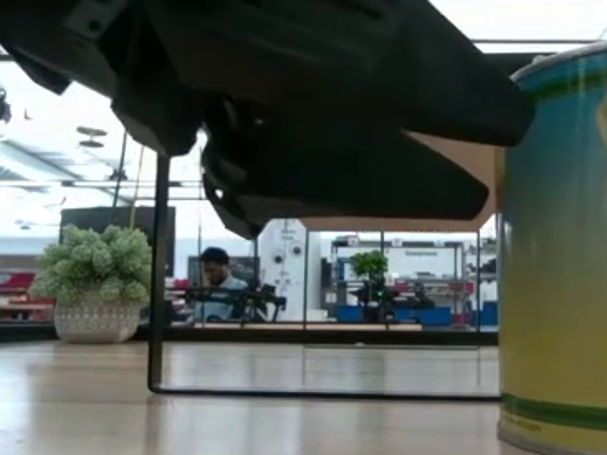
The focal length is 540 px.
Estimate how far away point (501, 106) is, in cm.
12.2
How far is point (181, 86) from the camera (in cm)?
17.1
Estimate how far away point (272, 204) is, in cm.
18.0
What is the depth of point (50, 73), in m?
0.169
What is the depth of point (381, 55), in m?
0.116
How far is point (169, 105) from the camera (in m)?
0.163
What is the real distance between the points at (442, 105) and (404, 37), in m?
0.017
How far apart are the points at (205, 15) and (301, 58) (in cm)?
2.0
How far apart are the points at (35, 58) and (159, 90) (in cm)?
3.8
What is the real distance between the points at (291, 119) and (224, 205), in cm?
4.3
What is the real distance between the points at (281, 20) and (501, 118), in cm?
5.2
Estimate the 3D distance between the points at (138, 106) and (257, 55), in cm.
6.3
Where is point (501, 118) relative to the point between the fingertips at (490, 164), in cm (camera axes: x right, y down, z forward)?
-0.4, -0.6, -2.5
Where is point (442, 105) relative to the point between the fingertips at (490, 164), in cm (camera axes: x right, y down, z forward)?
-1.8, -0.8, -2.9
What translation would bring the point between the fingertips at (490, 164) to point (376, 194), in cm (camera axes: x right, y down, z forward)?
-3.0, 0.5, 2.2
